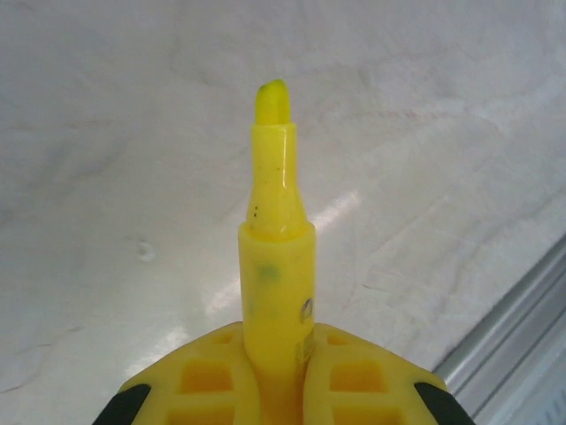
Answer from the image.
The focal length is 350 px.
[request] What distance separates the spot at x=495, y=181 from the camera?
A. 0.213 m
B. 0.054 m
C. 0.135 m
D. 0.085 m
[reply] A
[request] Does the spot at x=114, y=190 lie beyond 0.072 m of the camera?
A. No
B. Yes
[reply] B
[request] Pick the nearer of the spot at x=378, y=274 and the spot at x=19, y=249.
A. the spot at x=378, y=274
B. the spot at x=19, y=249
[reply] B
